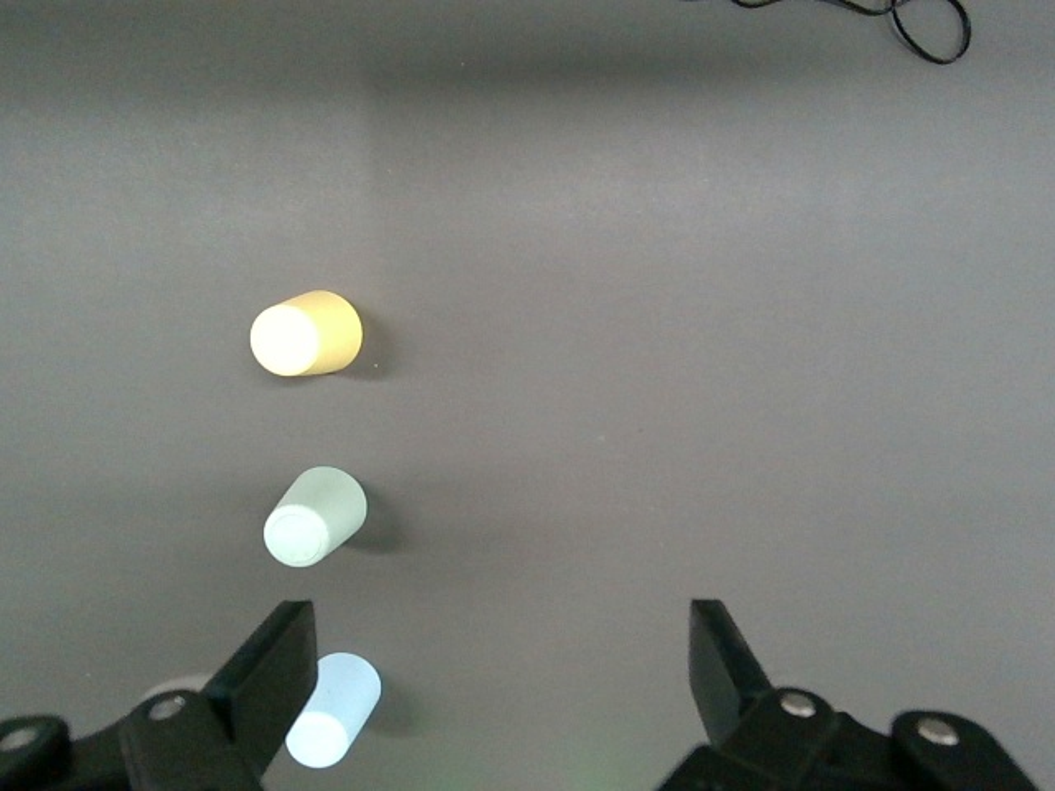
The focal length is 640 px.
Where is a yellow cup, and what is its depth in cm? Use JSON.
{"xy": [309, 333], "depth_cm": 50.8}
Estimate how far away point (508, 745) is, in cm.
67.1
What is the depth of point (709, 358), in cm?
59.3
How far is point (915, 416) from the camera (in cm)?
60.2
